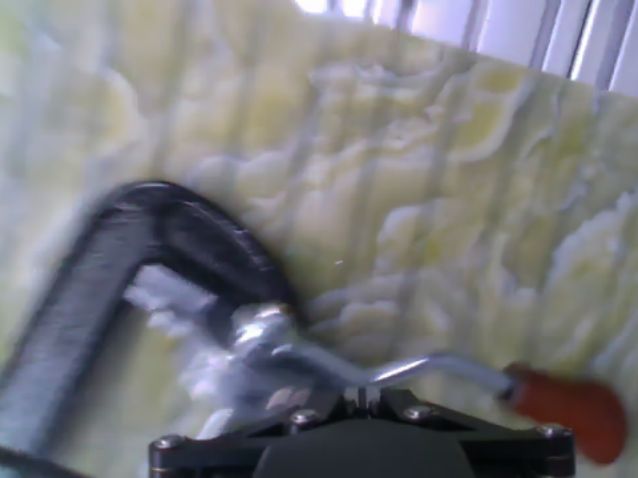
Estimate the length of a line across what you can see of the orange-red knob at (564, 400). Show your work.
True size: about 8.7 cm
Edges: (509, 366), (625, 439)
Apparent size = sqrt((625 - 509)^2 + (439 - 366)^2) = 137 px
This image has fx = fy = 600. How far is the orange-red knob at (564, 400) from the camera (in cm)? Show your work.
Depth = focal length * true size / apparent size = 600 * 8.7 / 137 = 38.1 cm
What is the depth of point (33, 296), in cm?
40.8
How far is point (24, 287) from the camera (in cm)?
40.8
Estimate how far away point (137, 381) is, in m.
0.41
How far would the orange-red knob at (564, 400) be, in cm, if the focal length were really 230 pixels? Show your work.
Depth = focal length * true size / apparent size = 230 * 8.7 / 137 = 14.6 cm
